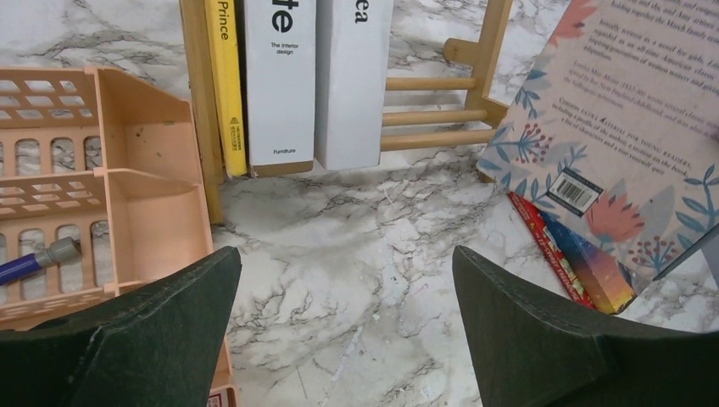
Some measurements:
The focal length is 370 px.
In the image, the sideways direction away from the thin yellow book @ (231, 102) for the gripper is right.
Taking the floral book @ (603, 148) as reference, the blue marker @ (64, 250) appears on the left side in the photo.
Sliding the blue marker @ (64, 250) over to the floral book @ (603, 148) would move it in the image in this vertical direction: up.
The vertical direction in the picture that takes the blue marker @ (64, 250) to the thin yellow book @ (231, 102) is up.
